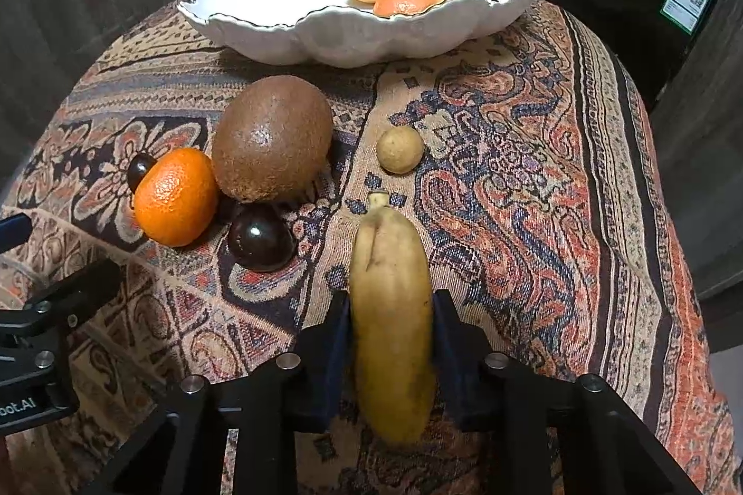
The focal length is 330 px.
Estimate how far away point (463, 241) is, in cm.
13.9
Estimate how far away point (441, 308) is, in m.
0.11
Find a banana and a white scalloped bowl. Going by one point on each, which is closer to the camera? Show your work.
Banana: pixel (390, 284), depth: about 10.6 cm
White scalloped bowl: pixel (264, 1), depth: about 23.7 cm
Compare the depths: 10.6 < 23.7
Answer: banana
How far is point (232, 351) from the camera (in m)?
0.12
